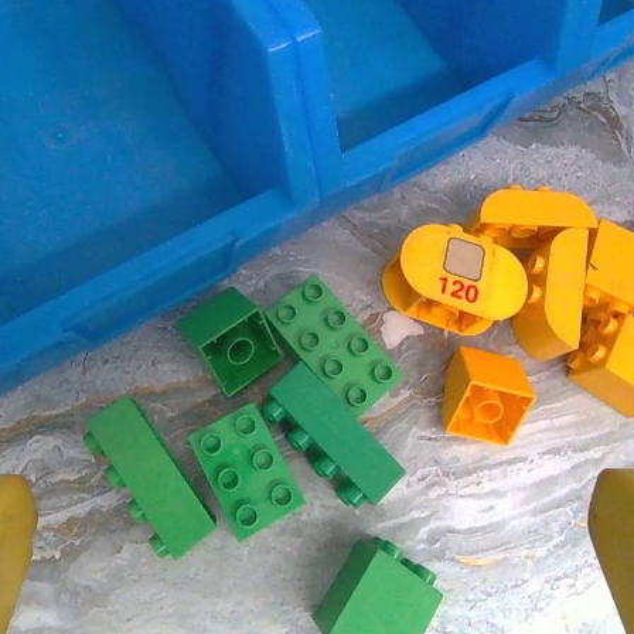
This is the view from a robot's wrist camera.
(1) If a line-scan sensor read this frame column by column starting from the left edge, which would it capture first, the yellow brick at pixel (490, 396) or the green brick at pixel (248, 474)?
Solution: The green brick.
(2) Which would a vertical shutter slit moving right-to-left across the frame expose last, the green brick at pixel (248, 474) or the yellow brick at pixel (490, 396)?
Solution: The green brick.
